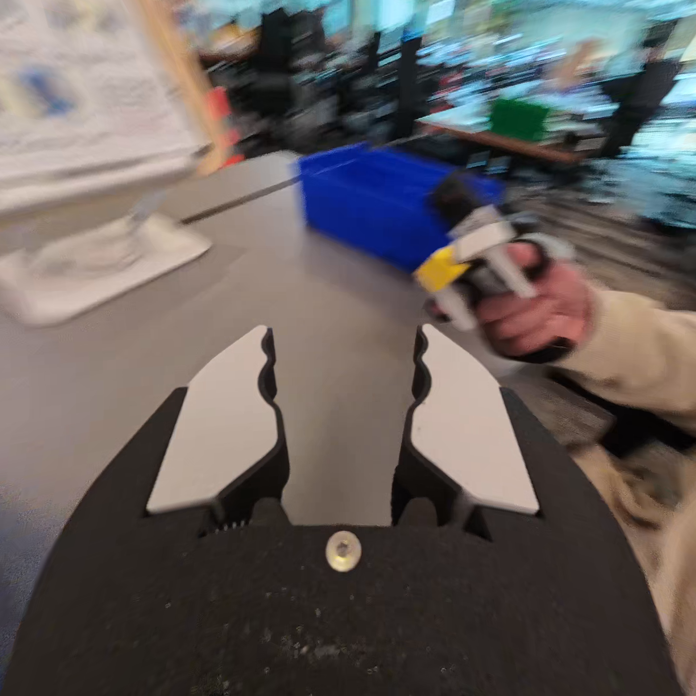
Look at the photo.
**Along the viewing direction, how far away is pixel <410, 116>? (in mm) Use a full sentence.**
From the lens, pixel <410, 116> is about 1869mm away.

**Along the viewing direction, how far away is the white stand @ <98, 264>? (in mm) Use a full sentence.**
From the lens, the white stand @ <98, 264> is about 379mm away.

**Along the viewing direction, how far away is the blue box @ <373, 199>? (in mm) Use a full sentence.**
From the lens, the blue box @ <373, 199> is about 410mm away.

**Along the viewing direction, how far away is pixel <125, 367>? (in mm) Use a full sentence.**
From the lens, pixel <125, 367> is about 292mm away.

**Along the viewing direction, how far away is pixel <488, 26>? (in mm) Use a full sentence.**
From the lens, pixel <488, 26> is about 4195mm away.

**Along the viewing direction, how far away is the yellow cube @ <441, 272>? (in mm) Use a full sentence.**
From the lens, the yellow cube @ <441, 272> is about 195mm away.

